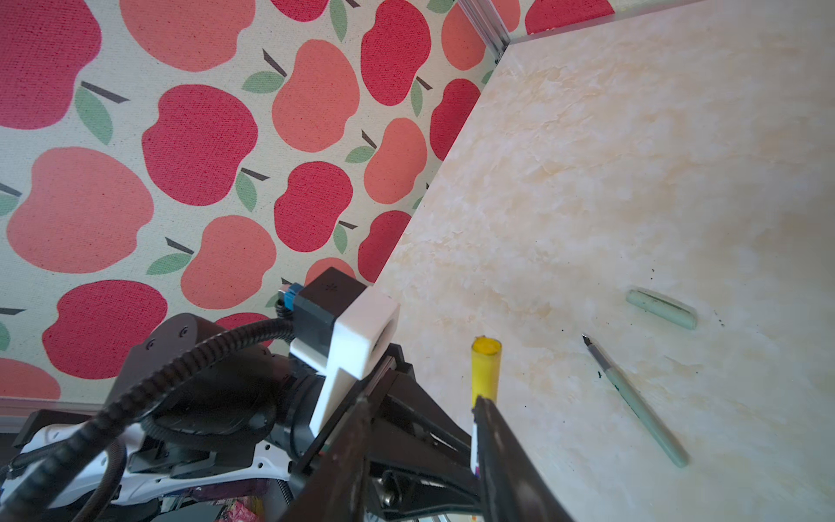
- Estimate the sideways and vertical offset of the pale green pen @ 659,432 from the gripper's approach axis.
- 213 millimetres right, 166 millimetres down
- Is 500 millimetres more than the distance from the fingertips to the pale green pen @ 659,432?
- yes
